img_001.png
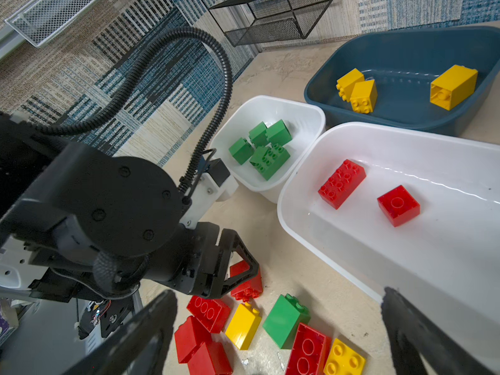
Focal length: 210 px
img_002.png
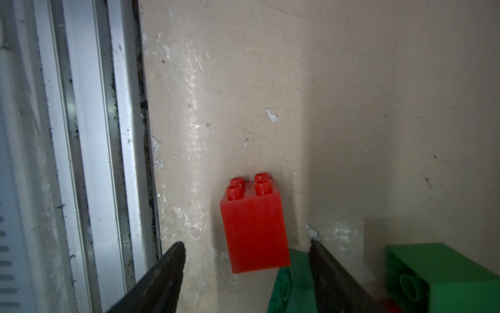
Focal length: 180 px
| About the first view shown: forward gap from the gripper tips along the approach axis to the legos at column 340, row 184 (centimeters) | 20.3 |
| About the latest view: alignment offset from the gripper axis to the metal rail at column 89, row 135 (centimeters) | left: 10.9; up: 4.3 |
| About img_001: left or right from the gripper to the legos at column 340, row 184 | right |
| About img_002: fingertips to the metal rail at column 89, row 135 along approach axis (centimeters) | 5.5 |
